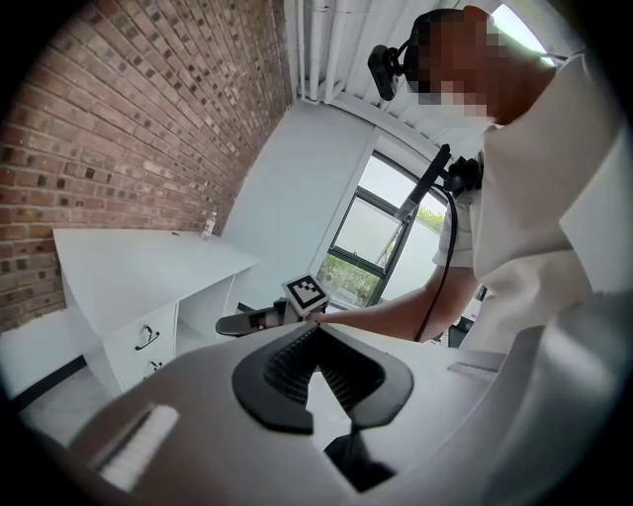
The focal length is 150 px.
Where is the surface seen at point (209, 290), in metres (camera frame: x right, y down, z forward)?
(-0.815, 0.296, 0.971)

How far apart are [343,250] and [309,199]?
813mm

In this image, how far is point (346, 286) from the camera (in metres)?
2.045

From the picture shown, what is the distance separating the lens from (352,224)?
1999 mm

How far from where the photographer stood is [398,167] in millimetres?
1931

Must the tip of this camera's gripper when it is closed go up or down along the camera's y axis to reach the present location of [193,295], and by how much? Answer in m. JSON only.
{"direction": "down", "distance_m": 0.307}

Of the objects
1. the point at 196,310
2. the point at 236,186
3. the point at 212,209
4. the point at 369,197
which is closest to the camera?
the point at 196,310

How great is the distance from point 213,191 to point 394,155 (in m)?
2.315

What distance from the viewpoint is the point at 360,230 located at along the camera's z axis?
2.012 metres

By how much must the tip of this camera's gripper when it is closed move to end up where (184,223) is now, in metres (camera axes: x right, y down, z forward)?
(-1.033, -0.266, 0.815)

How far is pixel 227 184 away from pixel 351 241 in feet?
5.339

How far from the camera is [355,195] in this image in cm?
192.2

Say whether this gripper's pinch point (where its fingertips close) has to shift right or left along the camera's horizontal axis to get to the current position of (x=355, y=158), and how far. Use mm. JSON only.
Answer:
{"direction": "right", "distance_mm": 452}

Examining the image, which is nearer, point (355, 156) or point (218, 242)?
point (218, 242)

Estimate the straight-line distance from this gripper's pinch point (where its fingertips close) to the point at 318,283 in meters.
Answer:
0.150

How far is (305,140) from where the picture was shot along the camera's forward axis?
1525mm

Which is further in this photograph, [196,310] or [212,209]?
[212,209]

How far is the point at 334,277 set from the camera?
6.628 ft

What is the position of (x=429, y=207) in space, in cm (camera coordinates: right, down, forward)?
(183.3, -71.9, 203.3)

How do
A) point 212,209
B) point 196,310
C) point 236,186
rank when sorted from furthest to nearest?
point 236,186 → point 212,209 → point 196,310

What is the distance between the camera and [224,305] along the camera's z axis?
988 millimetres

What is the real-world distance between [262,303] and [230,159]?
5.068 ft

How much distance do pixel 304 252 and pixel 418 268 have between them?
1.835 meters

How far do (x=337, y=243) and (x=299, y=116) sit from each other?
1754 mm

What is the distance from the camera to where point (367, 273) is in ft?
6.711

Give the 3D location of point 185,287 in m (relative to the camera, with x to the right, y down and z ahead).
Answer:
(-0.510, 0.140, 0.462)

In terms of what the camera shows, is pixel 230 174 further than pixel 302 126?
No
